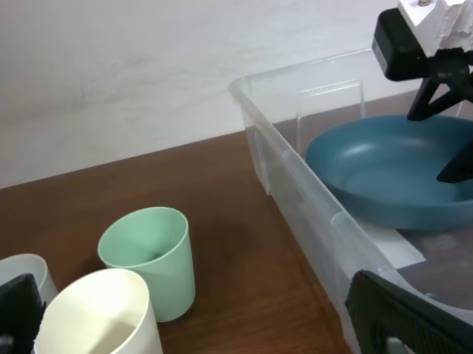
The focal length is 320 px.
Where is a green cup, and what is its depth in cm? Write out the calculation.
Pixel: (144, 241)
Endpoints: (123, 217), (194, 293)
Size in the image = sqrt((194 - 123)^2 + (293 - 217)^2) = 104 px
Physical size: about 9.7 cm
Depth = focal length * physical size / size in the image = 320 * 9.7 / 104 = 29.8 cm
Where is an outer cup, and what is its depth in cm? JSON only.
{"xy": [99, 320], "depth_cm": 25.5}
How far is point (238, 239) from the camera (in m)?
0.371
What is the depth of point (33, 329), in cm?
9.2
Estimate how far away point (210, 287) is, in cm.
31.9
